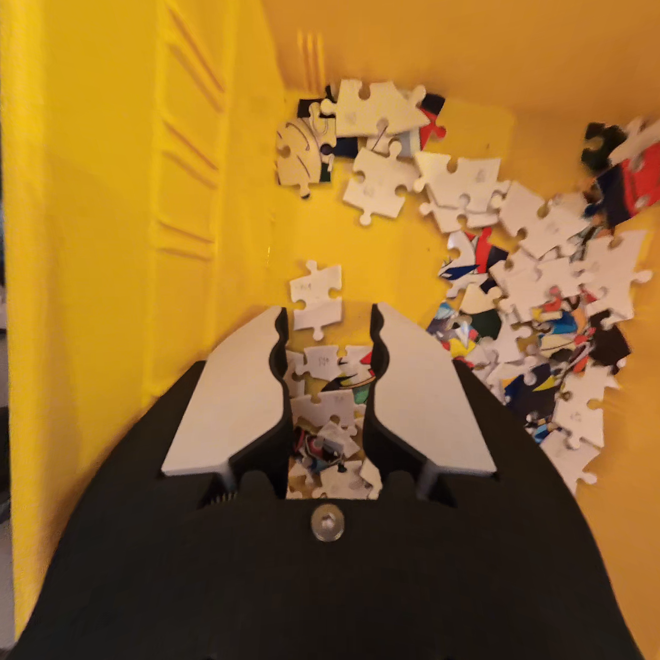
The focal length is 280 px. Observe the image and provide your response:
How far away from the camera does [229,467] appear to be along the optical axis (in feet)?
0.203

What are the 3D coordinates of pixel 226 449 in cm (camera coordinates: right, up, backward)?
(-2.4, -2.8, -6.5)

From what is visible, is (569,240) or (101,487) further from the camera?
(569,240)

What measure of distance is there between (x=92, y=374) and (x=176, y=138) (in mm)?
60

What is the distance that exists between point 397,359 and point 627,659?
6.7cm

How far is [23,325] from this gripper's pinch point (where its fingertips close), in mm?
109

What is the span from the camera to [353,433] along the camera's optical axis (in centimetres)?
15.2

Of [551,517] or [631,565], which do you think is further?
[631,565]

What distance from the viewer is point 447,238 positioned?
5.43 inches

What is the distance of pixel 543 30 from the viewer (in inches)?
3.92

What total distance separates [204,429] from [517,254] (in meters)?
0.151

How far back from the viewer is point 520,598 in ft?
0.133

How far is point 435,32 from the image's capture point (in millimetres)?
106

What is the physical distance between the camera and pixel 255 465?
6.8 centimetres

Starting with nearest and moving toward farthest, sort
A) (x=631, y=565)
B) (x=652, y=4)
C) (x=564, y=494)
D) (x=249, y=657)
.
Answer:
(x=249, y=657) → (x=564, y=494) → (x=652, y=4) → (x=631, y=565)

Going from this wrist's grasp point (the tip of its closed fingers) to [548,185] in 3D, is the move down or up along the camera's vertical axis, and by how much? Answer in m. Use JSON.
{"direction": "up", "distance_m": 0.058}

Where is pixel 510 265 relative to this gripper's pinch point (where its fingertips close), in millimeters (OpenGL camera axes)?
(89, 21, 6)

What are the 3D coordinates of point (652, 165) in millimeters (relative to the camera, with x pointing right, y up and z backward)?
(140, 71, -120)

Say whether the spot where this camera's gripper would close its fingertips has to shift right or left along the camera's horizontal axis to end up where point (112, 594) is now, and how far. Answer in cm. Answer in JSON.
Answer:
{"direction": "left", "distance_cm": 3.3}

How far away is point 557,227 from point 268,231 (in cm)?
13.7

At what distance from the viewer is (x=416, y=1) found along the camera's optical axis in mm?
97

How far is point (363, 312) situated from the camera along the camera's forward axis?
0.476 feet

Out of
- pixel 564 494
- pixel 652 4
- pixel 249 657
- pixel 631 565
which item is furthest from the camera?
pixel 631 565

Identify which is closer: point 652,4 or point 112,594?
point 112,594

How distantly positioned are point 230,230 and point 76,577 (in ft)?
0.325

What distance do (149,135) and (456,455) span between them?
0.330 feet

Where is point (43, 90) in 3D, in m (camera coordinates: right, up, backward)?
(-0.045, 0.037, -0.043)
